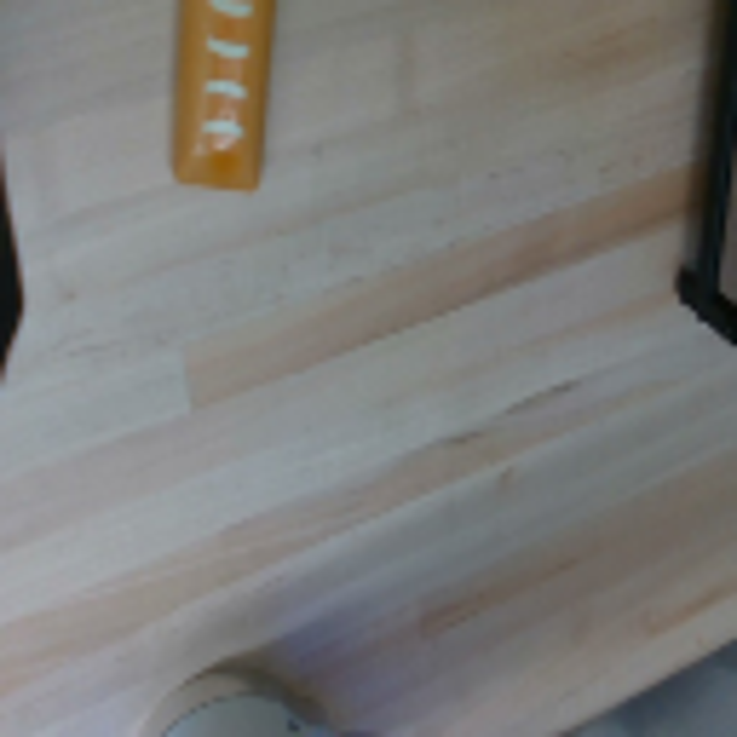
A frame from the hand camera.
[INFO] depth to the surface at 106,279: 41.3 cm
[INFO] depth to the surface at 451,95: 45.1 cm
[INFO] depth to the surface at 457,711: 62.8 cm
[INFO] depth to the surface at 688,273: 55.4 cm
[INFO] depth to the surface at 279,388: 47.1 cm
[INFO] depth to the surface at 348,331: 47.6 cm
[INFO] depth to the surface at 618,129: 50.0 cm
